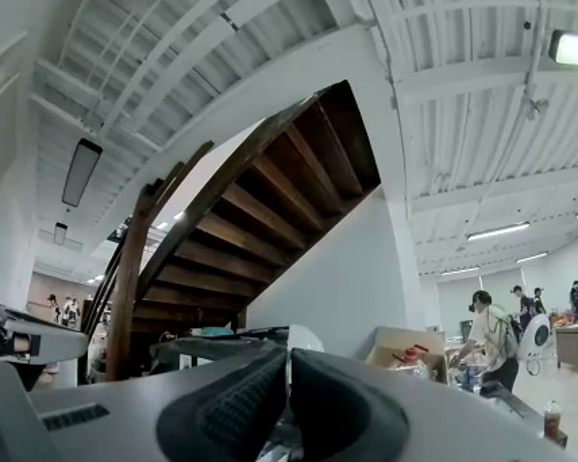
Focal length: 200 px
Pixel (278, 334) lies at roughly 1.45 m from the camera.
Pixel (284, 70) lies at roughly 0.93 m from the camera.
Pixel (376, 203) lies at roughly 2.01 m from the camera.
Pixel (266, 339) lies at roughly 0.97 m from the camera.
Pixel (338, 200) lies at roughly 1.92 m from the camera.
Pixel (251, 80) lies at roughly 0.97 m from the camera.
